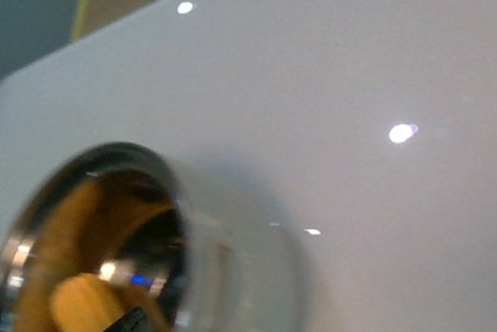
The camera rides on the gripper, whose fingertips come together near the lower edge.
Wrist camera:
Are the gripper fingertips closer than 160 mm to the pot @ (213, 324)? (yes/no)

No

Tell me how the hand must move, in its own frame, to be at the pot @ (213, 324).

Left: 82 mm / down: 165 mm / forward: 184 mm

